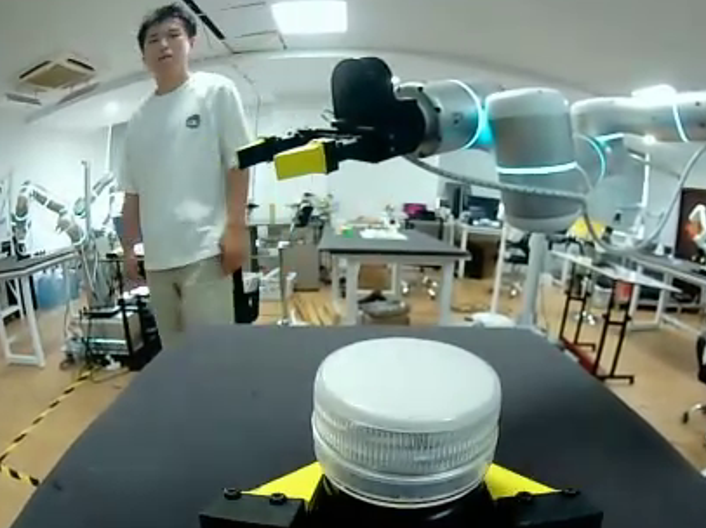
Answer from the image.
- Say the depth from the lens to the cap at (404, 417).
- 0.2ft
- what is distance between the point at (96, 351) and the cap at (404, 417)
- 9.3ft
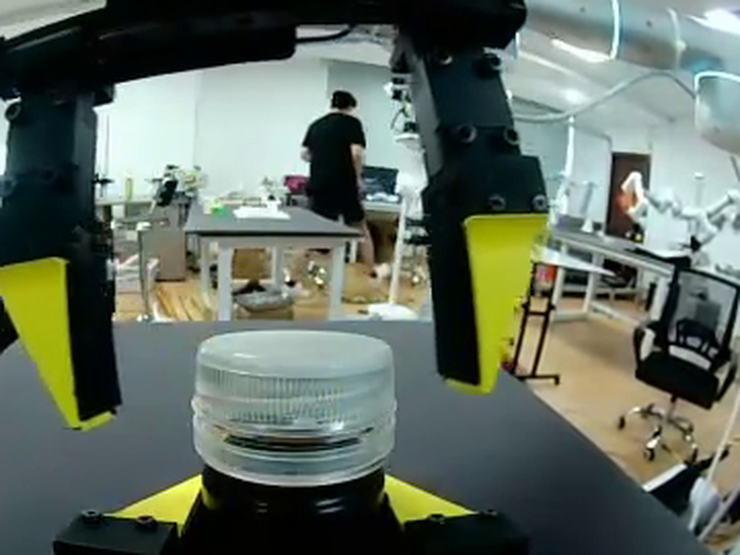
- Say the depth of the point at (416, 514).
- 0.3ft
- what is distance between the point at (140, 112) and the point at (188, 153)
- 2.3ft
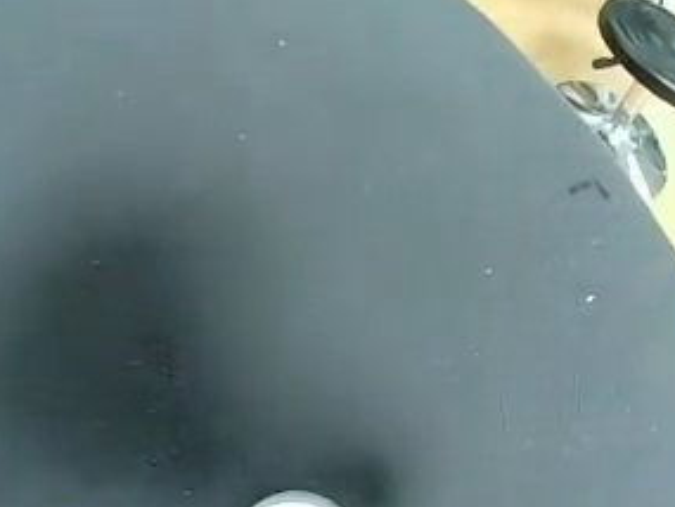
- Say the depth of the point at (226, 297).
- 0.5ft
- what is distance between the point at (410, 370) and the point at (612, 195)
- 0.4ft
